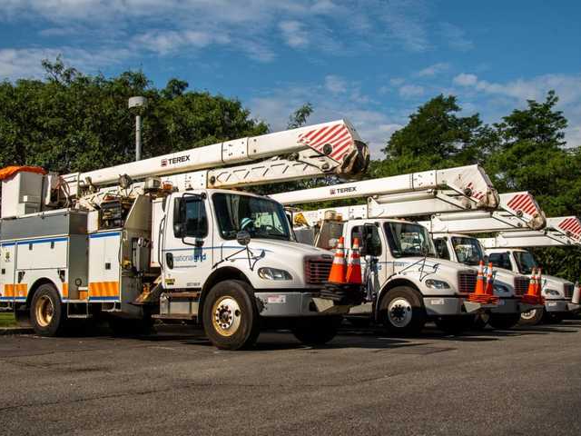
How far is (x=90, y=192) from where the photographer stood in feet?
51.9

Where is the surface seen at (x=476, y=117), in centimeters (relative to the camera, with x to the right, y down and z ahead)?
(1706, -922, 6568)

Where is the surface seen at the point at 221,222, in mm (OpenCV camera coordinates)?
(-1123, 66, 11595)

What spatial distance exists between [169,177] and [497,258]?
11034mm

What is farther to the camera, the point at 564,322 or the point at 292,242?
the point at 564,322

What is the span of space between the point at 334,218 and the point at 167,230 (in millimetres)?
5091

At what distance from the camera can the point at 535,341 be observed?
13.2 metres

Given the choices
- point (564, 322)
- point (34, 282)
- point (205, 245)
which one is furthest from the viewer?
point (564, 322)

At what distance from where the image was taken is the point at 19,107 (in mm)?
27423

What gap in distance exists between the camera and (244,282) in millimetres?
10951

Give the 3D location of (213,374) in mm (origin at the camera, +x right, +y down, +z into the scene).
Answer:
(-872, 1780, 8148)

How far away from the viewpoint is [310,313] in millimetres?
10756

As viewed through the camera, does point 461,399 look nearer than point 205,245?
Yes

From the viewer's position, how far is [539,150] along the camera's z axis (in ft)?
138

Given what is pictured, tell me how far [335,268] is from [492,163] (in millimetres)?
30793

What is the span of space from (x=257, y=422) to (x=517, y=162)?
122 ft

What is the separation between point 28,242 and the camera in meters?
14.9

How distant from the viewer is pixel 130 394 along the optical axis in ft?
22.3

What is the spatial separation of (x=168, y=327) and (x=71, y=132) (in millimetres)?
12493

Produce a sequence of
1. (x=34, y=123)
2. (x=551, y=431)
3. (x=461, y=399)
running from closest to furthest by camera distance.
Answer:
(x=551, y=431), (x=461, y=399), (x=34, y=123)

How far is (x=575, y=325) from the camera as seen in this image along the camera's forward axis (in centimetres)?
2013

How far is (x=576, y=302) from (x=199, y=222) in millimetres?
14408

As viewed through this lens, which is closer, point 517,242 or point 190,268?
point 190,268
